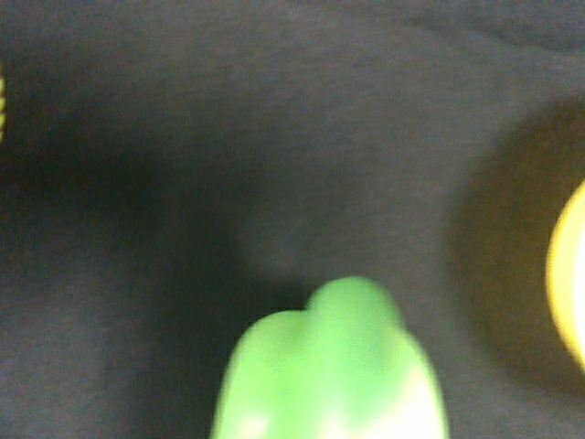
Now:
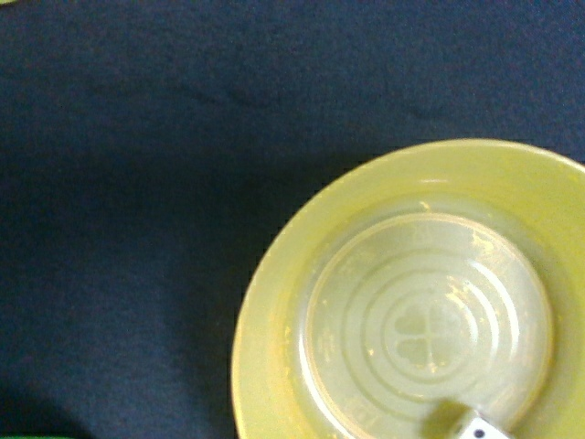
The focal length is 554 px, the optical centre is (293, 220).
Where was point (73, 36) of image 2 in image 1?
out of view
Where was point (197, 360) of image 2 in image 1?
[467, 273]
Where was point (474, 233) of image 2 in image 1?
out of view
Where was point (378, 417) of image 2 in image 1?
out of view
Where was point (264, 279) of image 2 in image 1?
out of view
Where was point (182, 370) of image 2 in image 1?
[452, 281]
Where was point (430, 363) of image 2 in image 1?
out of view
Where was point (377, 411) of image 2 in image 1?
out of view
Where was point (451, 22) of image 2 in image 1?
out of view
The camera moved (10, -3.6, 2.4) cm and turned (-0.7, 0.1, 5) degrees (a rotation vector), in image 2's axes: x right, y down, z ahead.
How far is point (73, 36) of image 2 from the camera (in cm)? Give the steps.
Same point in image 1: out of view, so can't triangulate
Depth by eye ≈ 19.0 cm
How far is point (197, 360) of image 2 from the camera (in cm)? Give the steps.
Same point in image 1: (467, 273)
Lens distortion: small
Corrected for the turn = (467, 273) rotated by (0.7, -0.1, -5) degrees = (469, 251)
Shift in x = 469 - 197 = 272 px
Pixels from centre = 469 - 293 = 176 px
Depth = (focal length · move right - pixels from centre · move ahead) / shift = (554 · 10 - 176 · 2.4) / 272 = (5540 - 422.4) / 272 = 5117.6 / 272 = 18.8 cm
